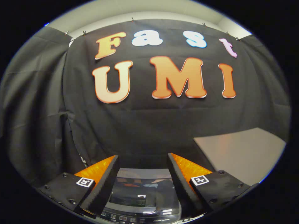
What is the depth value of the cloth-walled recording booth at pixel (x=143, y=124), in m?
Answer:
0.641 meters
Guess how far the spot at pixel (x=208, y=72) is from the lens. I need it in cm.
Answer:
56.3 centimeters
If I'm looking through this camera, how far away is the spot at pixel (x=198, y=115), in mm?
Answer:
617 millimeters
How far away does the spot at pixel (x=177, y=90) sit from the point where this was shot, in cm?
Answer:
59.3 centimeters
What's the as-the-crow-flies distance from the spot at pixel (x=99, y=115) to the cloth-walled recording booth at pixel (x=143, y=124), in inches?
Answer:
13.1 inches
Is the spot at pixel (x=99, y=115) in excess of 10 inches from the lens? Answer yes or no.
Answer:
yes
